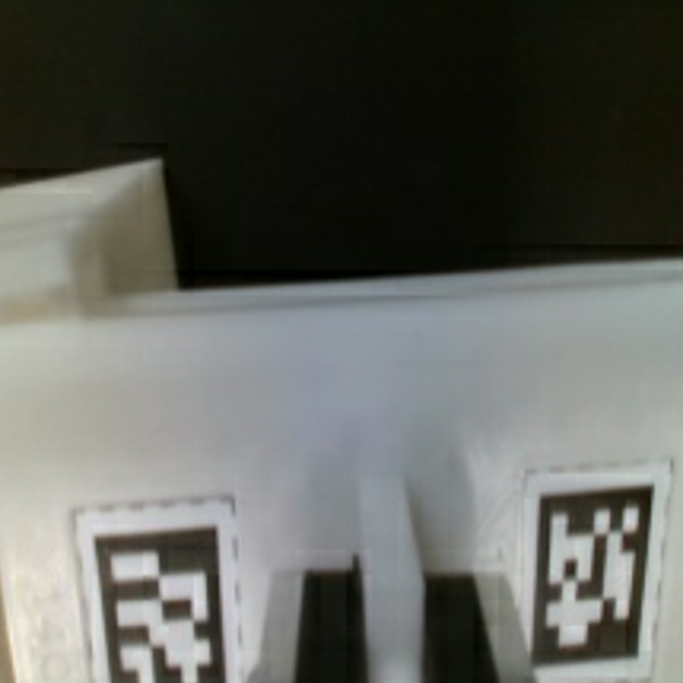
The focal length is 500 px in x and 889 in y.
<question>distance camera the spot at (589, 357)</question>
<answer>about 10.8 cm</answer>
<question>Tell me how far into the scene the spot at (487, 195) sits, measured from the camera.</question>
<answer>about 13.7 cm</answer>
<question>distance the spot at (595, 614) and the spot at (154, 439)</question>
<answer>about 10.3 cm</answer>
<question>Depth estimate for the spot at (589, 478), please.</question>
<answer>about 11.2 cm</answer>
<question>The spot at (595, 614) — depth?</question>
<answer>about 11.8 cm</answer>
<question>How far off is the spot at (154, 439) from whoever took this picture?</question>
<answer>about 10.8 cm</answer>
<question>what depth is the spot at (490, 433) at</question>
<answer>about 11.0 cm</answer>
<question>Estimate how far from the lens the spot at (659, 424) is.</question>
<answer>about 11.1 cm</answer>
